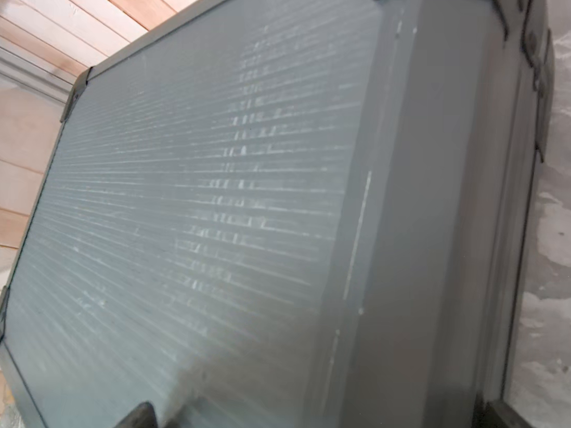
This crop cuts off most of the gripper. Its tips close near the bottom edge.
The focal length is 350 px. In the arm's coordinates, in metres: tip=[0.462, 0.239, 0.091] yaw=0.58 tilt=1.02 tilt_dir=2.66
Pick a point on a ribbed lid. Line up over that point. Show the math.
Ribbed lid: pixel (196, 186)
Going straight down, the gripper lands at: (326, 423)
Error right in the image ≈ -0.037 m
Error up in the image ≈ 0.068 m
Image right, in the arm's axes = (cos(yaw), sin(yaw)) = (cos(0.58), sin(0.58)) = (0.836, 0.548)
Image up, in the arm's axes = (-sin(yaw), cos(yaw)) = (-0.548, 0.836)
Move = error right * image right + error up * image up = -0.037 * (0.836, 0.548) + 0.068 * (-0.548, 0.836) = (-0.068, 0.037) m
New position = tip + move = (0.462, 0.239) + (-0.068, 0.037) = (0.394, 0.276) m
Distance to move = sqrt((-0.068)^2 + 0.037^2) = 0.077 m
Lined up before the move (within 0.02 m)? 0.077 >= 0.02, so no
